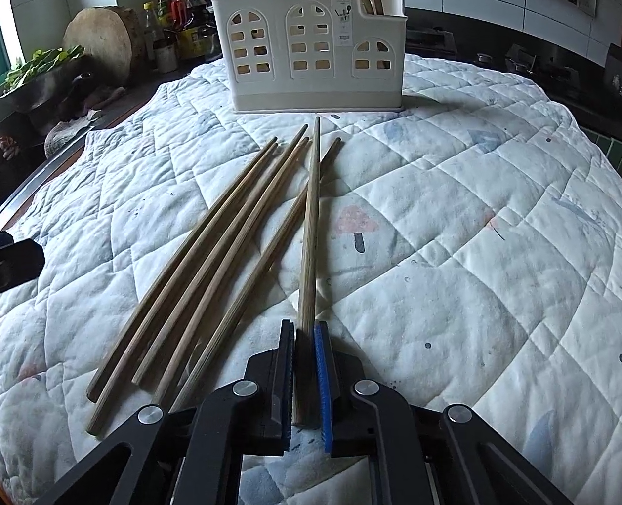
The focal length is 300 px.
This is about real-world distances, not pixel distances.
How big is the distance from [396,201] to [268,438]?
16.0cm

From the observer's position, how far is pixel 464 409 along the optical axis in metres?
0.066

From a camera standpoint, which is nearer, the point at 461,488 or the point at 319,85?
the point at 461,488

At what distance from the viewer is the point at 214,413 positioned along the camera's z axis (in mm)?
67

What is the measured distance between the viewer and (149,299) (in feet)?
0.463

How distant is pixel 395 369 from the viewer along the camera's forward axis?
11.7 centimetres

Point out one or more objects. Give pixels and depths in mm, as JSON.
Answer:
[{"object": "chopstick", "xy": [311, 214], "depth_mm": 173}, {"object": "utensil caddy", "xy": [309, 52], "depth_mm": 250}]

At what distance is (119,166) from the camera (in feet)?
0.868

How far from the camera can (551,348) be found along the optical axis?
11.1 centimetres

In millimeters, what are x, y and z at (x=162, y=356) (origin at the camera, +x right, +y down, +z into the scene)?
(-68, 48, 122)

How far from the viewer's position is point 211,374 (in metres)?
0.118

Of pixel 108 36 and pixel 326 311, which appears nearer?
pixel 326 311

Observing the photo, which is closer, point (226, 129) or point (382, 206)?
point (382, 206)

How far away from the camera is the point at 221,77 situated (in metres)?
0.454

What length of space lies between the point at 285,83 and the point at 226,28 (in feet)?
0.287

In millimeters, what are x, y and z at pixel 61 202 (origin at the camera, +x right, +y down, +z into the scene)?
(-261, -54, 237)

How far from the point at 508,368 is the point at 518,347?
0.042 ft

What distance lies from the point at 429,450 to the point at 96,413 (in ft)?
0.442
